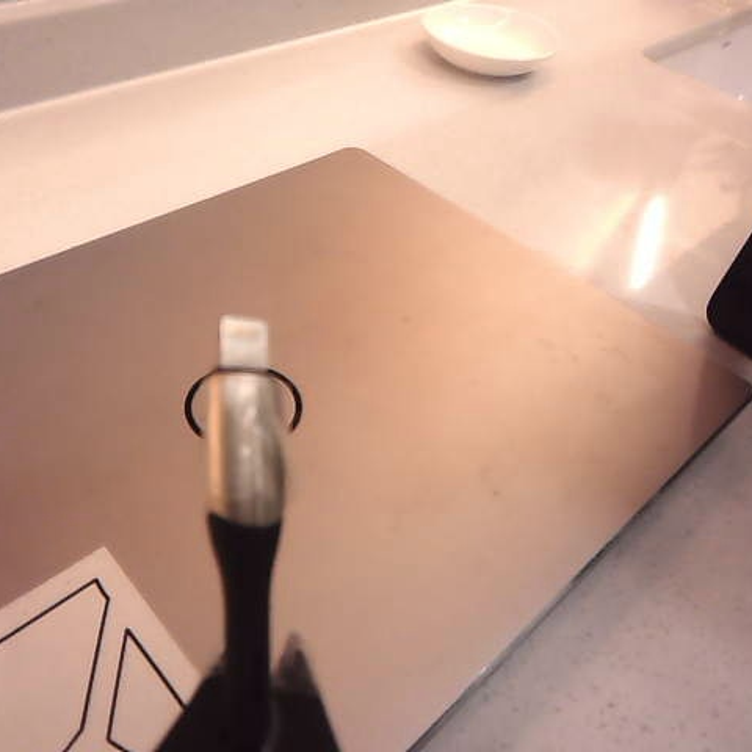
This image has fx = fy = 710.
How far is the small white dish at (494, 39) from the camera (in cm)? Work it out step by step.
True span ≈ 9.7 cm
Edge pixels: (424, 29), (556, 49)
Span in pixels = sqrt((556 - 424)^2 + (49 - 29)^2) = 134 px
Distance from the camera = focal length * true span / span in pixels = 710 * 9.7 / 134 = 51.4 cm
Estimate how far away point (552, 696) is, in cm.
20.7
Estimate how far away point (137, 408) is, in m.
0.241
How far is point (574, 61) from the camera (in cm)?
54.2
